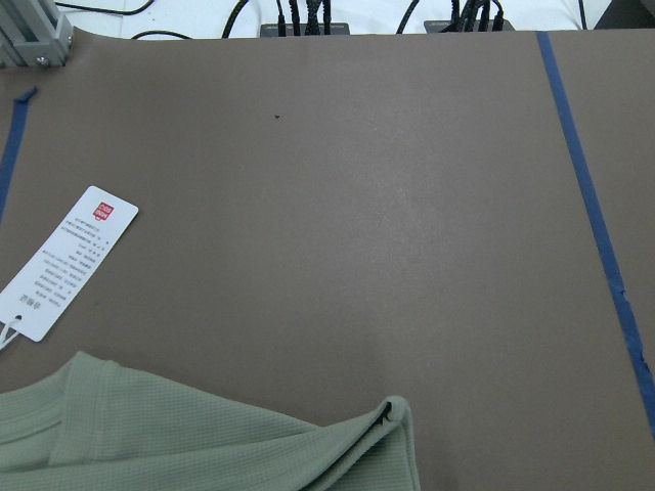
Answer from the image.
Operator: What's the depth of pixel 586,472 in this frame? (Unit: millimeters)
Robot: Around 258 mm.
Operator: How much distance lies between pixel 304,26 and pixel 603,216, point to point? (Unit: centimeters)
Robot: Around 31.3 cm.
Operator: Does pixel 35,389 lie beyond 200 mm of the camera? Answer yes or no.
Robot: Yes.
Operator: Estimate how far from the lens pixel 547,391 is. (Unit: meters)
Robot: Around 0.275 m.
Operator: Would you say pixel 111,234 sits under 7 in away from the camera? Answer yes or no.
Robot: No.
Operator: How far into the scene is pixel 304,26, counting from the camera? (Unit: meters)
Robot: Around 0.455 m.
